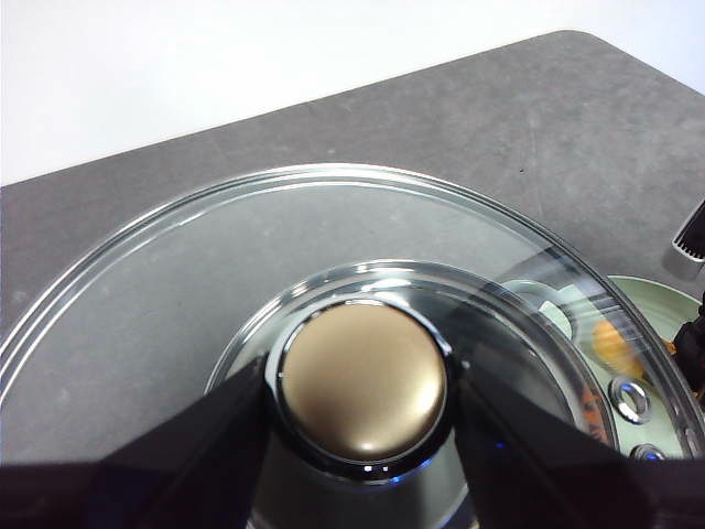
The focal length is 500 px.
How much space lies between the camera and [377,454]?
0.324ft

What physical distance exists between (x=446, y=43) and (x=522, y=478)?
2.912ft

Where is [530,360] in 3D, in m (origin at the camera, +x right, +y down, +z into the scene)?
(0.059, 0.033, 0.175)

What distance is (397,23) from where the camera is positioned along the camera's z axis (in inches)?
30.88

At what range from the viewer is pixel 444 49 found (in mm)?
863

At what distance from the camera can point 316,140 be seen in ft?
2.374

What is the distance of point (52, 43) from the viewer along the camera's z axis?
0.569 metres

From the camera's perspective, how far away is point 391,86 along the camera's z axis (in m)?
0.830

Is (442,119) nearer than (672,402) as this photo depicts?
No

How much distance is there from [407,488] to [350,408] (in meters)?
0.031

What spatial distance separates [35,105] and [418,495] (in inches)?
26.54

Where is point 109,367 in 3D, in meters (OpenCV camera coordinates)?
(-0.235, 0.096, 0.471)

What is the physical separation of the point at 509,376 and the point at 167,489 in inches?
5.01

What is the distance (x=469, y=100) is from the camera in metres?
0.797

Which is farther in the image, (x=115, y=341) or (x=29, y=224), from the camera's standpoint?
(x=29, y=224)

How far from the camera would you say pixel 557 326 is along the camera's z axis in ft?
0.590

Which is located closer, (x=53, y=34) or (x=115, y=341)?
(x=115, y=341)
